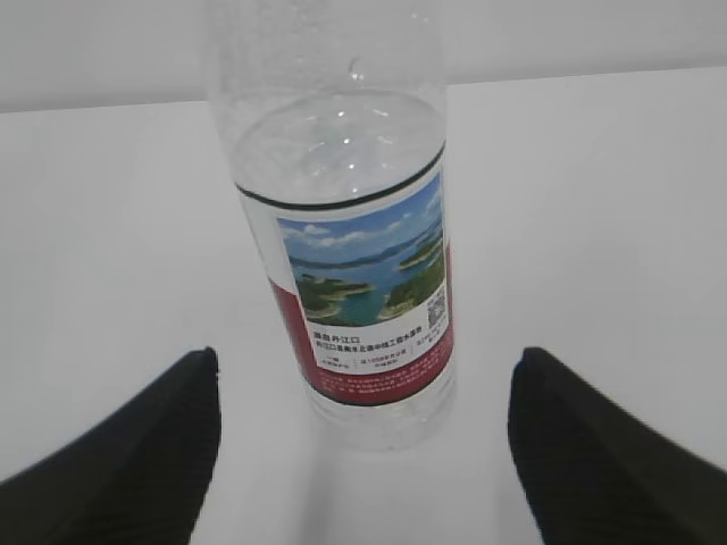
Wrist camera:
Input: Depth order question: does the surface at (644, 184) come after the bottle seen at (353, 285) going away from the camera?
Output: Yes.
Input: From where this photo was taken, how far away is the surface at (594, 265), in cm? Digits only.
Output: 28.9
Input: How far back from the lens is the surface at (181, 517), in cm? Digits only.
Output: 9.8
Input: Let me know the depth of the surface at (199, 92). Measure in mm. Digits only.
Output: 495
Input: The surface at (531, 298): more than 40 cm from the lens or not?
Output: No.
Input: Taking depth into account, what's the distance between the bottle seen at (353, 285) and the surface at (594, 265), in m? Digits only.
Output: 0.178
